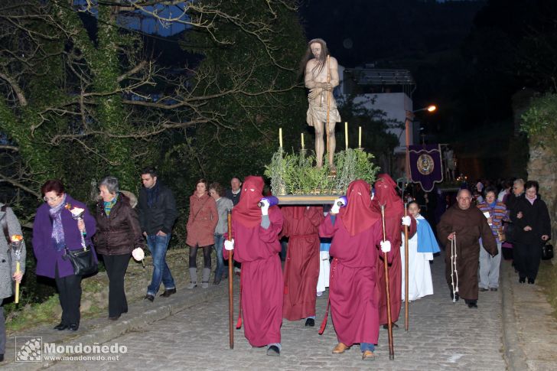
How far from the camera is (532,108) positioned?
653 inches

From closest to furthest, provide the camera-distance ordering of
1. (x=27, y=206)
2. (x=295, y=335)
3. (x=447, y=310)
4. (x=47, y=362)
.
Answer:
1. (x=47, y=362)
2. (x=295, y=335)
3. (x=447, y=310)
4. (x=27, y=206)

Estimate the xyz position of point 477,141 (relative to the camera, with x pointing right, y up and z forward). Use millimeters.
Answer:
(20511, 4584, 68438)

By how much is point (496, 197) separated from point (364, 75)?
4262cm

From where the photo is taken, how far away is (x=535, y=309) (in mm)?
9617

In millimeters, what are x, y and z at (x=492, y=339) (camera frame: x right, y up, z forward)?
(2645, -1902, 8195)

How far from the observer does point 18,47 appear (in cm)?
1332

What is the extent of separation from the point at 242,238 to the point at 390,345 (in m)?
2.08

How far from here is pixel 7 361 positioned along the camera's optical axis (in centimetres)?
685

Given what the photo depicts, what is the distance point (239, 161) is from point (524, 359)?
34.8 feet

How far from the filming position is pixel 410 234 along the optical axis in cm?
1030

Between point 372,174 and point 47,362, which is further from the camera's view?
point 372,174

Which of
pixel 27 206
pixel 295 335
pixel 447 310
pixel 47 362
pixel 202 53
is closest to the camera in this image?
pixel 47 362

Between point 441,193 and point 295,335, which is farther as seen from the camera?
point 441,193

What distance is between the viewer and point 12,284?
279 inches

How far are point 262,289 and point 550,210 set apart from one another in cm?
935

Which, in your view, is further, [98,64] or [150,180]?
[98,64]

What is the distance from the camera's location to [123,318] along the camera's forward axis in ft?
29.3

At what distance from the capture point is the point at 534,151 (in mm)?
16156

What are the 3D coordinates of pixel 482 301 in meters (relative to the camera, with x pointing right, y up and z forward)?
(3.35, -1.91, 10.88)

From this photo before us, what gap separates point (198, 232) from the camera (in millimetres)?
11453

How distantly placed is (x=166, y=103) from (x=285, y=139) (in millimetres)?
4001

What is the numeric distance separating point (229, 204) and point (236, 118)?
561 cm
